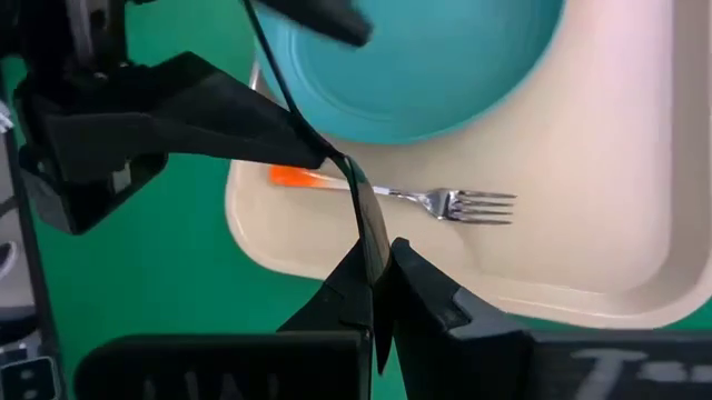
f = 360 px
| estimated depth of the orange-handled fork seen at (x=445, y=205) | 27.6 centimeters |
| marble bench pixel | No marble bench in this image |
